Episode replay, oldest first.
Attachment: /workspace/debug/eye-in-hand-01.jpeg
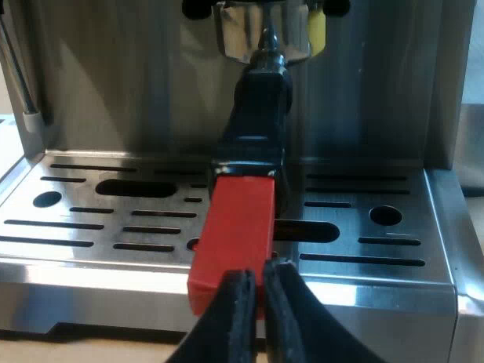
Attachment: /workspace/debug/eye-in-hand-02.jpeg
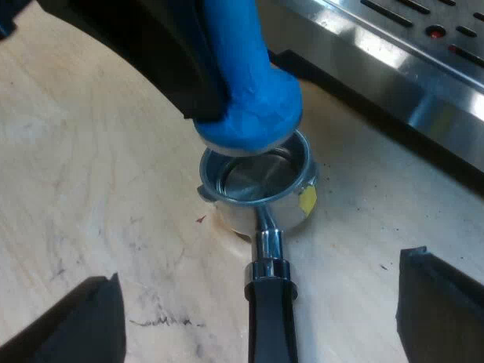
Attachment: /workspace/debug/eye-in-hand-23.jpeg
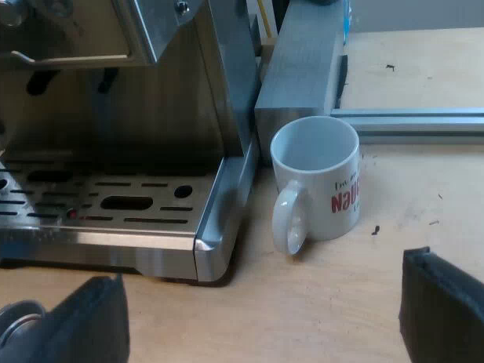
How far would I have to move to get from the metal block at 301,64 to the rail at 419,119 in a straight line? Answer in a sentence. The estimated distance from the rail at 419,119 to the metal block at 301,64 is 149 millimetres.
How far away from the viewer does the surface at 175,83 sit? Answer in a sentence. Relative to the camera, the surface at 175,83 sits at a depth of 472 millimetres.
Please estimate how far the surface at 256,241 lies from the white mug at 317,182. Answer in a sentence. The 3D distance between the surface at 256,241 and the white mug at 317,182 comes to 107 millimetres.
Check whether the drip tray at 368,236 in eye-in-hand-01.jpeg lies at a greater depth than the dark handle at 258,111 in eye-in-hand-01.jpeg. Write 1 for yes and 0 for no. 1
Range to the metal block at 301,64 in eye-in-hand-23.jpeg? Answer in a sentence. Looking through the camera, the metal block at 301,64 in eye-in-hand-23.jpeg is about 571 millimetres away.
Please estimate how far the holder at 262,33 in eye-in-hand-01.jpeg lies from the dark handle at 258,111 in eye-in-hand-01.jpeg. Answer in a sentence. Taking depth into account, the holder at 262,33 in eye-in-hand-01.jpeg and the dark handle at 258,111 in eye-in-hand-01.jpeg are 59 millimetres apart.
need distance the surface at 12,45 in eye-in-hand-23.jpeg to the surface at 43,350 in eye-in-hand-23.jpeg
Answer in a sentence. Between the surface at 12,45 in eye-in-hand-23.jpeg and the surface at 43,350 in eye-in-hand-23.jpeg, the distance is 319 millimetres.
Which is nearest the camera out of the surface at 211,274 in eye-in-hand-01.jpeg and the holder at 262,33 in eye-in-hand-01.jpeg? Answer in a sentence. For the surface at 211,274 in eye-in-hand-01.jpeg versus the holder at 262,33 in eye-in-hand-01.jpeg, closer to the camera is the surface at 211,274 in eye-in-hand-01.jpeg.
